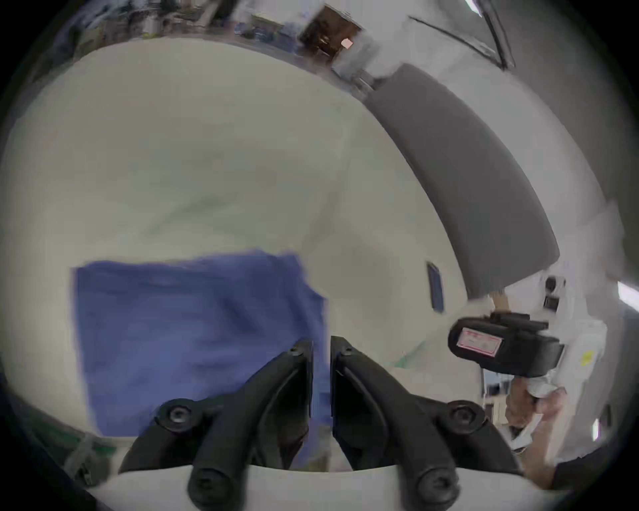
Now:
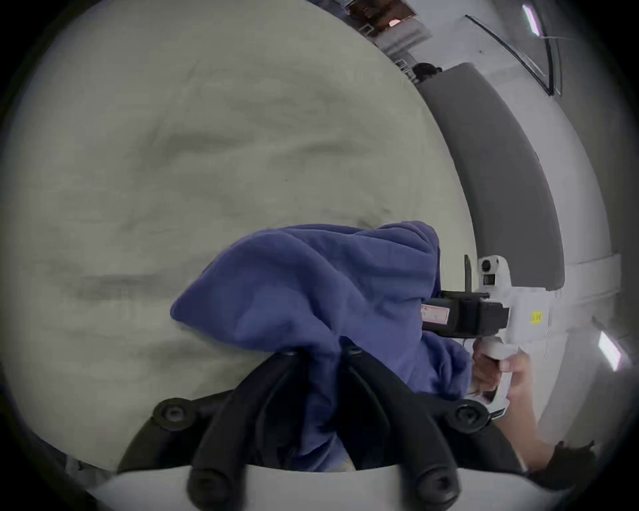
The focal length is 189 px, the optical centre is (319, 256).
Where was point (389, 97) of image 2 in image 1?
[298, 133]
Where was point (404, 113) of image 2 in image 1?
[318, 143]
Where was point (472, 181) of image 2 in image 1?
[432, 186]
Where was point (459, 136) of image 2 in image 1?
[411, 145]
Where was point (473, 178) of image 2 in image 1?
[433, 182]
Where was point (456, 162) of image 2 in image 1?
[413, 172]
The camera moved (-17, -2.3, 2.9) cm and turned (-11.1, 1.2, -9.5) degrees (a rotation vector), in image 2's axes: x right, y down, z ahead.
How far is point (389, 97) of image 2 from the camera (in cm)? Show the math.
Match in image 1: (298, 133)
Lens distortion: too large to triangulate
Depth by eye: about 32.6 cm
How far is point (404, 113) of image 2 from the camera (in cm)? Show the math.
Match in image 1: (318, 143)
Lens distortion: too large to triangulate
Depth by eye: about 35.9 cm
